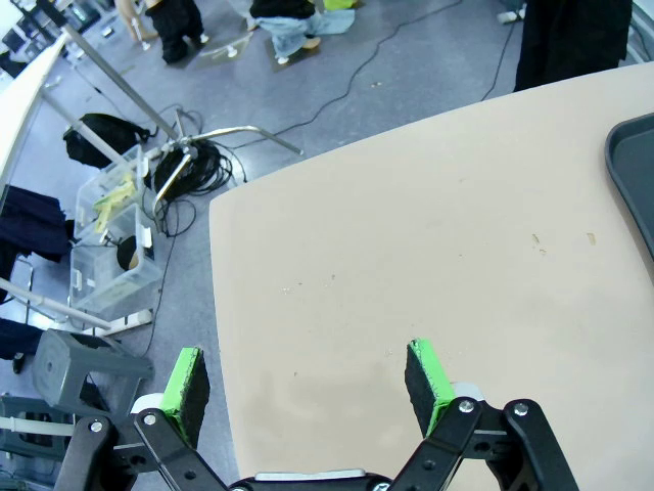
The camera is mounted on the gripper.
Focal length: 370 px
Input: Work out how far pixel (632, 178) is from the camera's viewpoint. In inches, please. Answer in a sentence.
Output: Pixel (632, 178) has a depth from the camera of 10.7 in.
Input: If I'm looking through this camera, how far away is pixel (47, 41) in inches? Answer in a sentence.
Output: The z-distance from the camera to pixel (47, 41) is 115.5 in.
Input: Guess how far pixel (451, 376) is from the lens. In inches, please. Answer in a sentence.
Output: From the viewpoint of this photo, pixel (451, 376) is 11.4 in away.
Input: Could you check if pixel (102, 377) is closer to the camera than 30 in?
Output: No
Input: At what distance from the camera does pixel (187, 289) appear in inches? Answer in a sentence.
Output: From where the picture was taken, pixel (187, 289) is about 63.7 in away.
